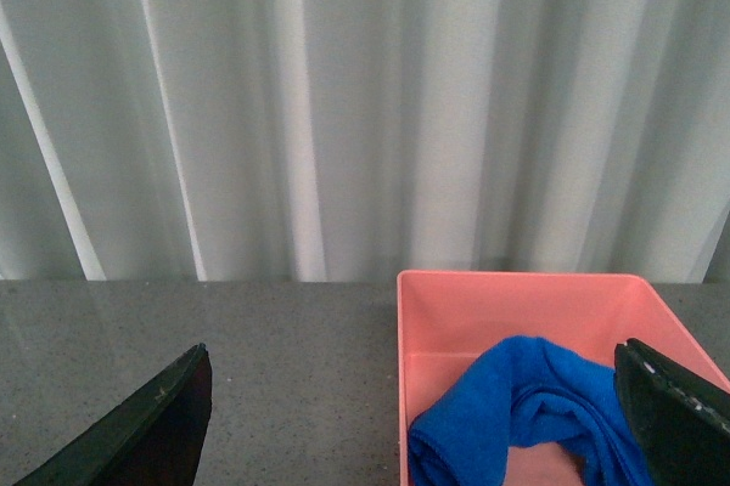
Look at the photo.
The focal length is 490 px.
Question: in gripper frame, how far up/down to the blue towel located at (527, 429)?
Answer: 28.7 centimeters down

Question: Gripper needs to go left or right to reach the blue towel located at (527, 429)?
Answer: right

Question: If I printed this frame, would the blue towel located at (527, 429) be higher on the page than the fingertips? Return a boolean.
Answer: false

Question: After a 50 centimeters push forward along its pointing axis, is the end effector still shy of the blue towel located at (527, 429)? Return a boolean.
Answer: false

